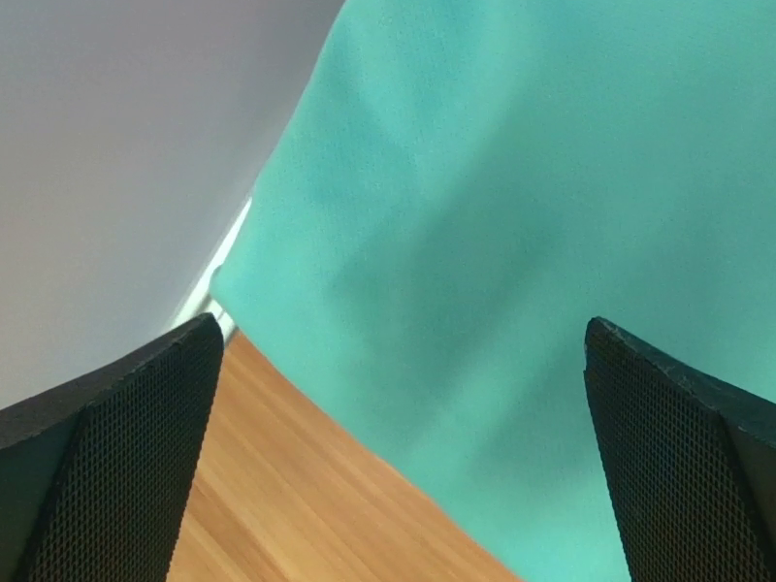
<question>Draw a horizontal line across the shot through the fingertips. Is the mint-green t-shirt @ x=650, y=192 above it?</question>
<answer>Yes.</answer>
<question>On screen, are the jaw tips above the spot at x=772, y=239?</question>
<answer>No.</answer>
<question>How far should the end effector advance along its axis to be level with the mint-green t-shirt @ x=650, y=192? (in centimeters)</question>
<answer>7.0 centimeters.</answer>
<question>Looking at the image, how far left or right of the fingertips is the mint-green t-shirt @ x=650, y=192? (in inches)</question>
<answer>Right 3.2 inches.</answer>
